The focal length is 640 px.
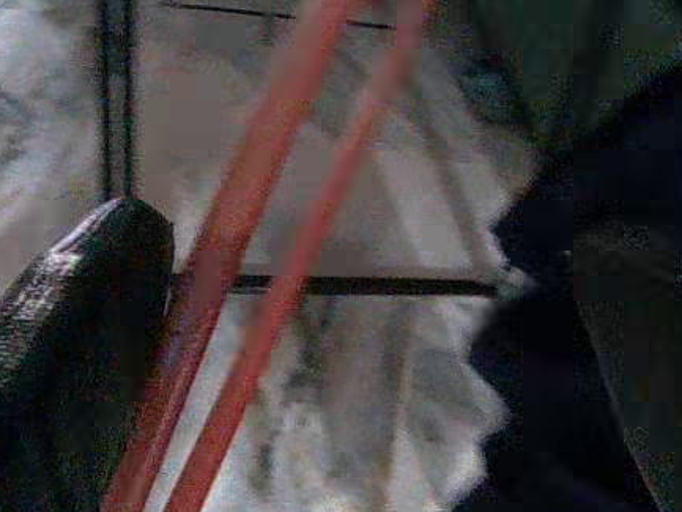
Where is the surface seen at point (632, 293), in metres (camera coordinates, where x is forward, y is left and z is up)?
(0.086, -0.039, -0.005)

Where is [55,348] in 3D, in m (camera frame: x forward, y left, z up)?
(0.064, 0.029, -0.009)

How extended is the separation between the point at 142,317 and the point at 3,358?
0.084 ft

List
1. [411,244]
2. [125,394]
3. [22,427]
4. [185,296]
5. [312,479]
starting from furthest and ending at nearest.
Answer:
[411,244], [312,479], [185,296], [125,394], [22,427]

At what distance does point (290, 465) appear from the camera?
78.3cm

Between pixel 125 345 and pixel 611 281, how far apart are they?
67 millimetres

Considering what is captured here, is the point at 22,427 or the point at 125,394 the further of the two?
the point at 125,394

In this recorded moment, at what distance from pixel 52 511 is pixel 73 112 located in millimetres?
1051

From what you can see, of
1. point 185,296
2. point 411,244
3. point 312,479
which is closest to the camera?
point 185,296

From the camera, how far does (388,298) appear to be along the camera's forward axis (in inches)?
37.20

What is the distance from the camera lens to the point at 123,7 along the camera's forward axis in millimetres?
625

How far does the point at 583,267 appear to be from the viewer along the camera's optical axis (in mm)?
103

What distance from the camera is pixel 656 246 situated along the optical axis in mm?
87

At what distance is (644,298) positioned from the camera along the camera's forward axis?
83 mm

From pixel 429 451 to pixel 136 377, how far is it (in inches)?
31.45

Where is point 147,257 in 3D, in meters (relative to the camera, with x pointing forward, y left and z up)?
(0.089, 0.027, 0.000)

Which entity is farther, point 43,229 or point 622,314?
point 43,229

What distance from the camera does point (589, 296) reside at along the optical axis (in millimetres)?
100

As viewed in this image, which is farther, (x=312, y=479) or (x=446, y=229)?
(x=446, y=229)

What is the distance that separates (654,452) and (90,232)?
7.8 centimetres

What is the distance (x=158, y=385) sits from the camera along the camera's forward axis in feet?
0.317

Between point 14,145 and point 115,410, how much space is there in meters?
0.999

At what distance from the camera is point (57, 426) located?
0.210 ft
